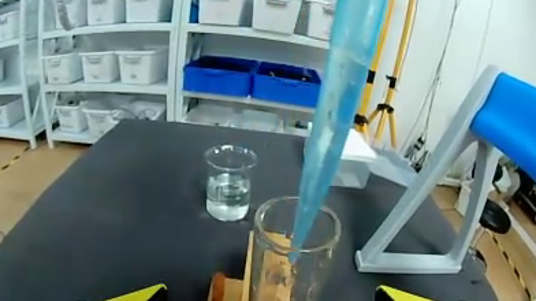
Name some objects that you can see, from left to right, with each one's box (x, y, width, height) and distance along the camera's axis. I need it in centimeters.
white storage bin: [44, 53, 39, 32]; 153.8 cm
white storage bin: [55, 104, 31, 29]; 181.8 cm
white storage bin: [81, 51, 39, 32]; 158.7 cm
white storage bin: [118, 48, 50, 37]; 159.8 cm
blue plastic bin: [183, 56, 75, 41]; 158.8 cm
white metal shelf: [187, 23, 143, 26]; 150.6 cm
glass beaker: [204, 145, 53, 77]; 37.0 cm
blue plastic bin: [252, 63, 69, 44]; 162.1 cm

